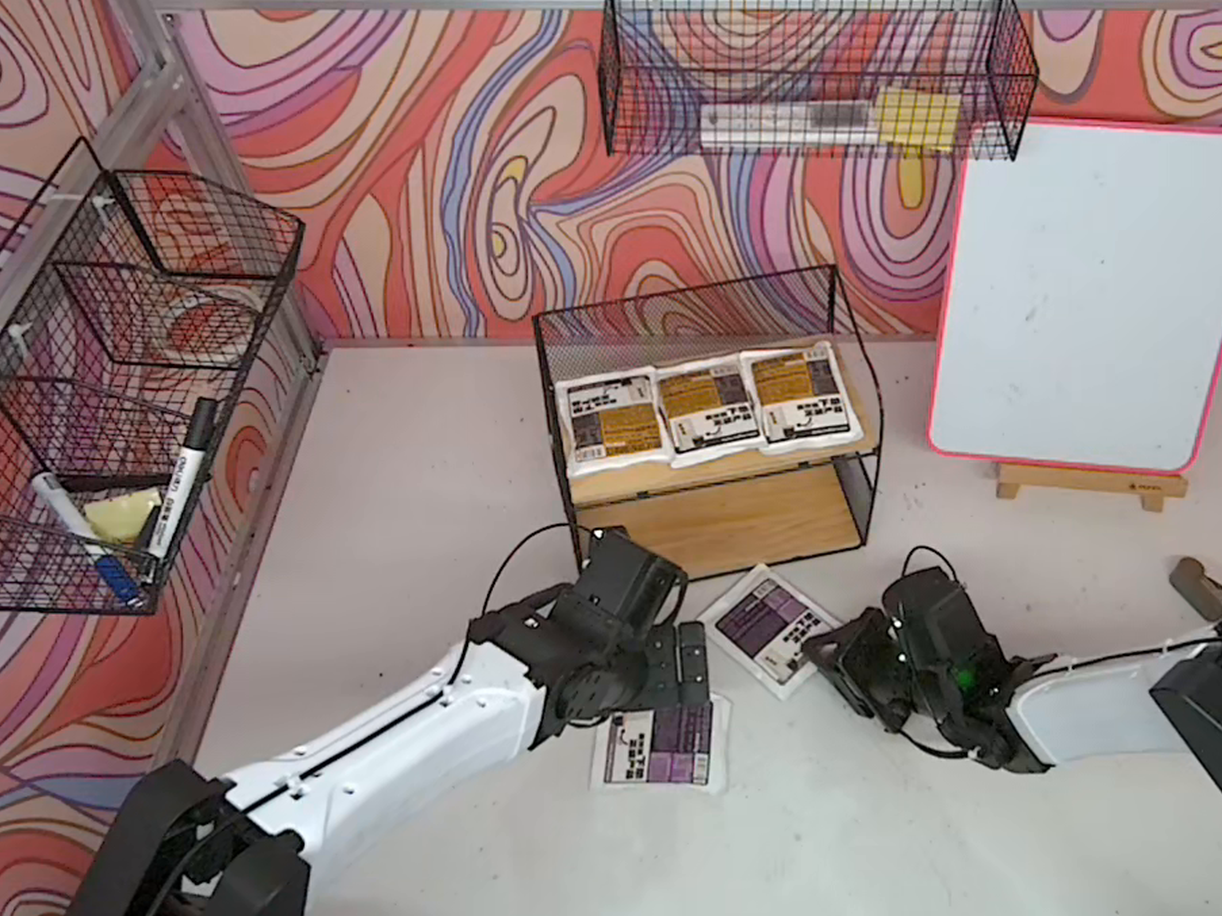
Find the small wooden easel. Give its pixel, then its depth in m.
(1150, 489), 1.030 m
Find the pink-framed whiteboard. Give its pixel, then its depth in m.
(1091, 314), 0.969 m
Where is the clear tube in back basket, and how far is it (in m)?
(742, 123), 0.831 m
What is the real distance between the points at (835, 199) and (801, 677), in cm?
52.9
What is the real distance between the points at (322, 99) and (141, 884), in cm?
80.8
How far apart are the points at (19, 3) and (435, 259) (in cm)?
46.1
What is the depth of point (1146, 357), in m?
1.01
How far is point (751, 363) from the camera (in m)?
0.96
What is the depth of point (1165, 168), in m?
0.92
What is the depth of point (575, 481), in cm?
89.0
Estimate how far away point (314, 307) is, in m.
1.22
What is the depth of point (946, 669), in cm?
74.8
